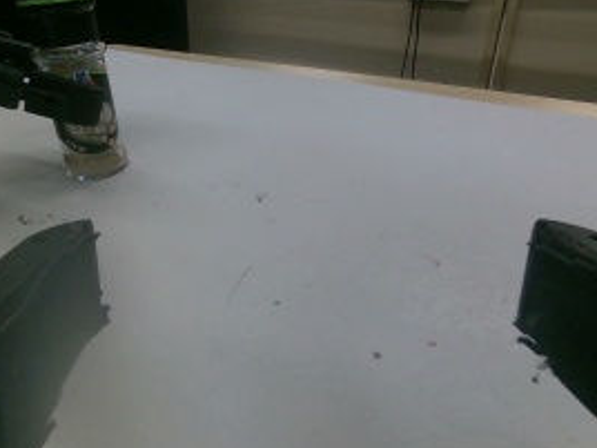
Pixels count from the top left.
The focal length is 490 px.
Query: From where this photo was taken, how far away is the spot at pixel (272, 328)?
Result: 192 millimeters.
Query: Does the spot at pixel (268, 181) appear closer to the camera than the spot at pixel (101, 404) in this picture?
Result: Nope.
Query: Does the spot at pixel (453, 206) lie farther from the camera than the spot at pixel (7, 18)?
Result: Nope.
Query: Camera-to-spot at pixel (279, 297) range?
Result: 207 millimeters.
Query: In this picture, how far from the camera is the spot at pixel (439, 252)?
Result: 234 millimeters.
Query: In the actual world, the spot at pixel (7, 18) is how far from the spot at pixel (439, 252)?
Result: 1026 millimeters.
